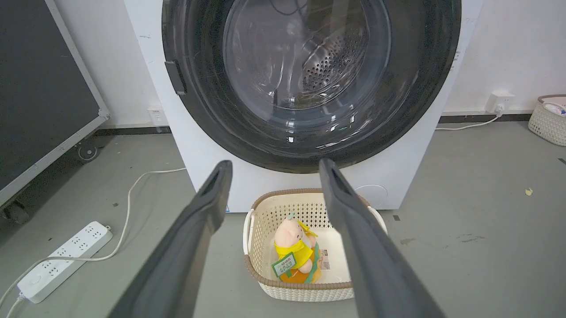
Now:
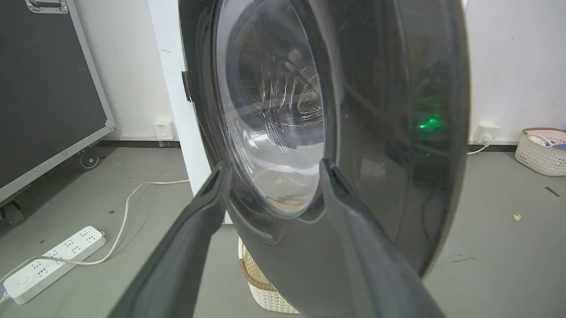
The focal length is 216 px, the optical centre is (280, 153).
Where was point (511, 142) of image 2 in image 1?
[526, 111]
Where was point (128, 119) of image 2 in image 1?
[121, 105]
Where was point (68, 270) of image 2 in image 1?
[78, 267]
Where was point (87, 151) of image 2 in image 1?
[84, 142]
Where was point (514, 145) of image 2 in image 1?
[529, 114]
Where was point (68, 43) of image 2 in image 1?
[46, 29]
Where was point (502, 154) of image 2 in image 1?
[514, 124]
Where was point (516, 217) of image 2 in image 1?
[528, 192]
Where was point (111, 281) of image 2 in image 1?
[121, 275]
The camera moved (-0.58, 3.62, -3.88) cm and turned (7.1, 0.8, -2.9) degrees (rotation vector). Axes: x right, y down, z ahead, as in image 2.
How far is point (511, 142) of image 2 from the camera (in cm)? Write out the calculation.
Match in image 1: (526, 111)
Lens distortion: too large to triangulate
Depth ~ 107.0 cm
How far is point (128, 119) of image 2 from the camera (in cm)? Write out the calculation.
Match in image 1: (121, 105)
Lens distortion: small
With the camera's turn undone = (121, 105) rotated by (-7.1, -0.8, 2.9) degrees = (122, 124)
Parallax in x = 122 - 128 = -6 px, too small to triangulate
Depth ~ 112.9 cm
